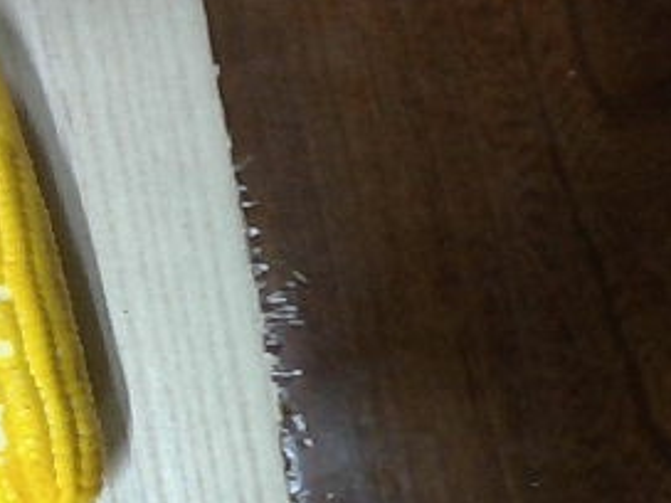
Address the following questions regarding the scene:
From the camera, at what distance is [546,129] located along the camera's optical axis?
11.23 inches

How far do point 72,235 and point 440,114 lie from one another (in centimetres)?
14.8

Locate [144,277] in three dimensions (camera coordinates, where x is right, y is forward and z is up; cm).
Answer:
(-6.3, 37.8, -0.9)

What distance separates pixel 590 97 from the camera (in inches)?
11.22

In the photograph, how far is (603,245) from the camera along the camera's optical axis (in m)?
0.28

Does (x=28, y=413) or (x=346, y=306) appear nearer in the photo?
(x=346, y=306)

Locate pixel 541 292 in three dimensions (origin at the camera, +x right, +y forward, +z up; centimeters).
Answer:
(5.2, 28.6, -1.0)

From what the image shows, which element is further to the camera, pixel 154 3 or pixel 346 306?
pixel 154 3

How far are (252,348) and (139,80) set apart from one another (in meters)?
0.10

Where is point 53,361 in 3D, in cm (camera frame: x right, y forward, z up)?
(-8.4, 34.2, -3.3)

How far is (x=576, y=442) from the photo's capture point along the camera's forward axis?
28.6cm

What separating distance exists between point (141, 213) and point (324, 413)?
0.399ft

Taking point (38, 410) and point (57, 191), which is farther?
point (57, 191)

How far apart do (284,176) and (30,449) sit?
118mm

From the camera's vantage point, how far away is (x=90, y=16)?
379mm

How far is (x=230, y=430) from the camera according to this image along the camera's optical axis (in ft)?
1.23

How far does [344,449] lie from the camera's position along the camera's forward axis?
0.29m

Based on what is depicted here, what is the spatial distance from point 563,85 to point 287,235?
0.256 feet

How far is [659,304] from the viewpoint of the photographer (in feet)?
0.94

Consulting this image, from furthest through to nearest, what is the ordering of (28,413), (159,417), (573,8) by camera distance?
(159,417)
(28,413)
(573,8)

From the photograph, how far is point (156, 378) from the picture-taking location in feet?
1.24

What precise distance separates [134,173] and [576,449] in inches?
6.84

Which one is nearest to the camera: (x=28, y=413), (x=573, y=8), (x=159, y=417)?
(x=573, y=8)
